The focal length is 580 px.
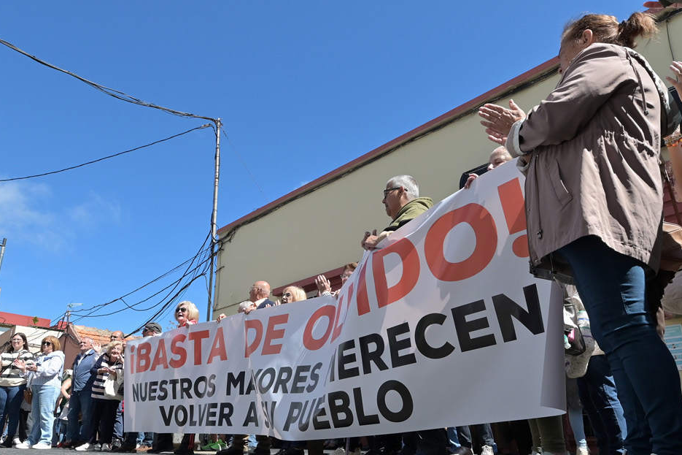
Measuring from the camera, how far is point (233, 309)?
15232mm

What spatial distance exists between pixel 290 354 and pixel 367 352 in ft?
4.20

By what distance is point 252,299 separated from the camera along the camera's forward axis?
6757 mm

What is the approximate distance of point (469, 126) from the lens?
1041cm

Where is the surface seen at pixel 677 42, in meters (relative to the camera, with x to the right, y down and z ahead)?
(4.48, -2.42, 7.92)

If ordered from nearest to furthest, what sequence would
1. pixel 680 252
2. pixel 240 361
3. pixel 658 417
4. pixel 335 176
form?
pixel 658 417
pixel 680 252
pixel 240 361
pixel 335 176

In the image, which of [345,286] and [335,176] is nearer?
[345,286]

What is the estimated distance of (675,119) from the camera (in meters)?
3.07

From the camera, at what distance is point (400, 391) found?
402cm

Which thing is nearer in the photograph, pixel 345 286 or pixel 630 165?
pixel 630 165

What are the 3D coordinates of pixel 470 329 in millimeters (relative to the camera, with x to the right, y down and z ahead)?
(838, 663, 3686)

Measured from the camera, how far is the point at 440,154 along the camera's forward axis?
1084 cm

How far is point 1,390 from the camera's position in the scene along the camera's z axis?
10909mm

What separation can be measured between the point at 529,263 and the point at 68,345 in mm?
10601

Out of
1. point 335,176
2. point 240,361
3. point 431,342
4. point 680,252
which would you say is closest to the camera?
point 680,252

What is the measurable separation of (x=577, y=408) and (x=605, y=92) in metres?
3.67

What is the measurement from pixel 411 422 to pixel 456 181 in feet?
22.6

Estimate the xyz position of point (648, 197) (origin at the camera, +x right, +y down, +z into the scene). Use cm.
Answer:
(130, -12, 247)

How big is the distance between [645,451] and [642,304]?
0.63m

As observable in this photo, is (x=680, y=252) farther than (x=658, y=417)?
Yes

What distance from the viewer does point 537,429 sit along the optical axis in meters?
3.90

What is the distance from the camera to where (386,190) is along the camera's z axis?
5.01m

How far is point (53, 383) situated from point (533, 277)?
29.0ft
